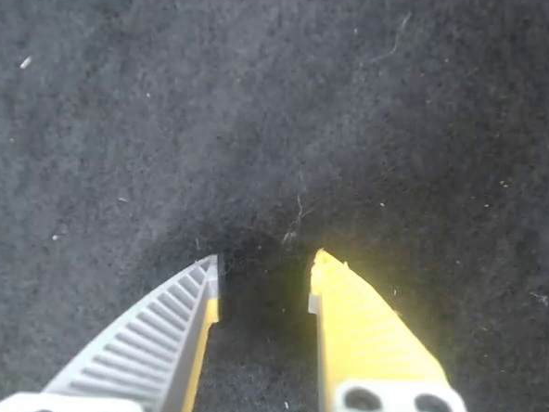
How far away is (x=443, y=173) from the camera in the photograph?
0.313 feet

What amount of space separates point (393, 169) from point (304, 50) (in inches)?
1.28

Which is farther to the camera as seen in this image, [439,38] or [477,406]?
[477,406]

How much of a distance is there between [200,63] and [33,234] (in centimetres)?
5.3

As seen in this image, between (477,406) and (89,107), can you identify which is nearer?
(89,107)

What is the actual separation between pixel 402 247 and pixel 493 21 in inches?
2.04

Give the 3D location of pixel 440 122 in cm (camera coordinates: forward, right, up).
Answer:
(9.2, 3.6, 1.8)

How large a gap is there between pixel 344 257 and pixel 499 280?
40mm

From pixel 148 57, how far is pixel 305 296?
6.4 centimetres

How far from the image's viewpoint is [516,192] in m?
0.10

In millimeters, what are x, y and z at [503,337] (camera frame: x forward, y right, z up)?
(110, 60, -35)

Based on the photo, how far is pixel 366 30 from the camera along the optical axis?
0.280 feet

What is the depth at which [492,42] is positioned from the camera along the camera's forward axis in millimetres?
87

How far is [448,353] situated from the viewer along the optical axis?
111 millimetres

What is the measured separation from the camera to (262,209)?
0.314ft

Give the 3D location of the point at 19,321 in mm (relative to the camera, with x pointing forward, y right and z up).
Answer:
(102, -62, -28)

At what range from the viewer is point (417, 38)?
0.09m

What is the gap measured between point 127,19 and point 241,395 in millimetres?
94

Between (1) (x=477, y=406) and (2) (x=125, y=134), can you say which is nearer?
(2) (x=125, y=134)

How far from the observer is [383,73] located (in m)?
0.09

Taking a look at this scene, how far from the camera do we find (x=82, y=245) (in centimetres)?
9.6
